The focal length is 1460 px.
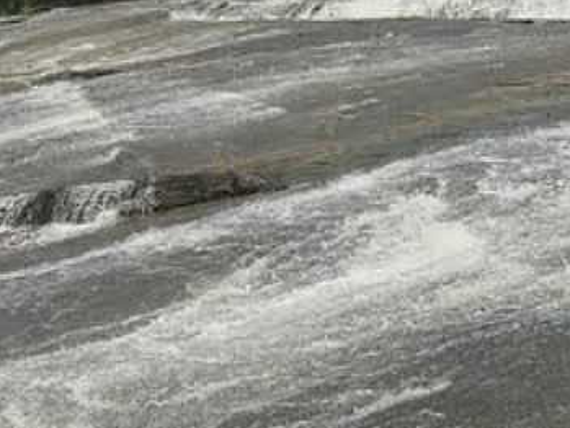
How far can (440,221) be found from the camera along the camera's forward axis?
13.8 meters

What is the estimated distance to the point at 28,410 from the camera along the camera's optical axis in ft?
34.8

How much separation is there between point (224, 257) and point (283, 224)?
864 millimetres

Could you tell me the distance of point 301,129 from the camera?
710 inches

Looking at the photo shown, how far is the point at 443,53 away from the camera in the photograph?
882 inches

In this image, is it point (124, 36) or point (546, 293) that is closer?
point (546, 293)

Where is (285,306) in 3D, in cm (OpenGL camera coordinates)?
(0, -77, -1232)

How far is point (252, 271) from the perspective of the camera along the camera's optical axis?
1324 centimetres

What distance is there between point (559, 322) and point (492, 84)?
8.66 meters

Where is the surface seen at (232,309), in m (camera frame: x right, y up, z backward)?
(-0.44, -0.81, -12.43)

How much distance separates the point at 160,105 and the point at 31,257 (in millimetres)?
6407

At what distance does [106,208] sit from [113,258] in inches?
69.3

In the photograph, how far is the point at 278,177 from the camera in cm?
1581

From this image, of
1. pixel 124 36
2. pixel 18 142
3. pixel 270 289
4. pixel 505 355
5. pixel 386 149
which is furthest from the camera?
pixel 124 36

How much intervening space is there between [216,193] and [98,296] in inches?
116

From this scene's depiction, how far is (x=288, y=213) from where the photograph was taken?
576 inches

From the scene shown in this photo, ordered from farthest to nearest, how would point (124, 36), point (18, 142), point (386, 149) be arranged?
1. point (124, 36)
2. point (18, 142)
3. point (386, 149)

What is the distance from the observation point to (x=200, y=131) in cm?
1862

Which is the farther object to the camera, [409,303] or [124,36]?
[124,36]

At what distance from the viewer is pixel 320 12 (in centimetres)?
3017

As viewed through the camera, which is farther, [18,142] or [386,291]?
[18,142]

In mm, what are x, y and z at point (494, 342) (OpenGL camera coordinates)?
(1525, -940, -10916)

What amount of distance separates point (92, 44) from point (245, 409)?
1827 centimetres
